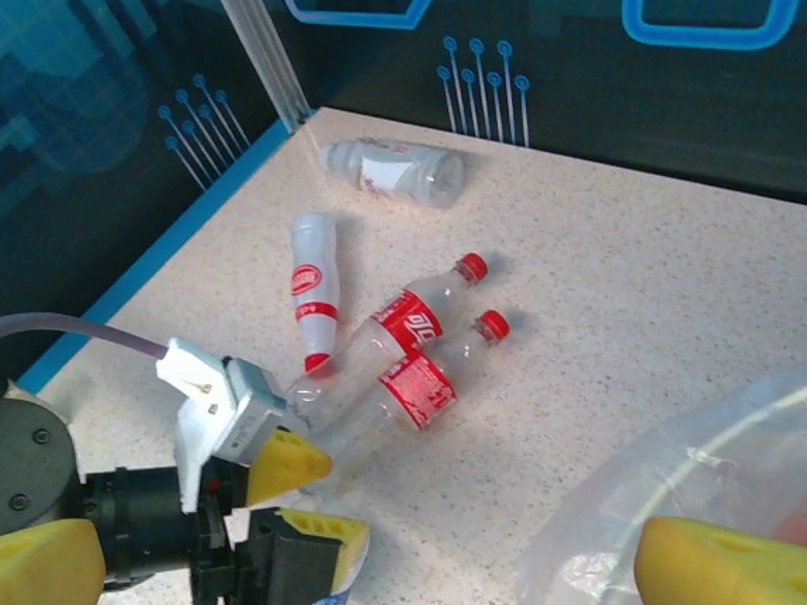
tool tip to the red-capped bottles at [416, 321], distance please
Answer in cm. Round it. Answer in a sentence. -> From the fingertips, the distance to the red-capped bottles at [416, 321] comes to 44 centimetres.
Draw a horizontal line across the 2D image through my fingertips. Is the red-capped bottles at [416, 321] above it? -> Yes.
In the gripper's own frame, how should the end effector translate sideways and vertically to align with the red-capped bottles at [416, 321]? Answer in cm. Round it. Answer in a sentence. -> The in-plane displacement from the gripper axis to the red-capped bottles at [416, 321] amounts to 5 centimetres right and 14 centimetres down.
